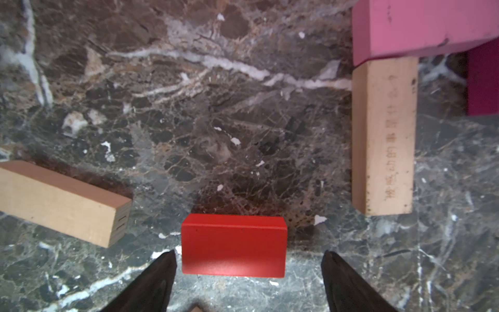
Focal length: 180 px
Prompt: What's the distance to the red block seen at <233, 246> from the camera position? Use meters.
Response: 0.095 m from the camera.

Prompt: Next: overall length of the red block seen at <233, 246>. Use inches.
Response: Estimated 2.3 in.

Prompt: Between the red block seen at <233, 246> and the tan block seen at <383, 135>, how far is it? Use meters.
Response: Straight line: 0.096 m.

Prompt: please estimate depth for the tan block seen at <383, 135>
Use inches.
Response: Estimated at 3.6 in.

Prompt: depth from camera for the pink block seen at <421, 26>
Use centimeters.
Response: It's about 8.3 cm away.

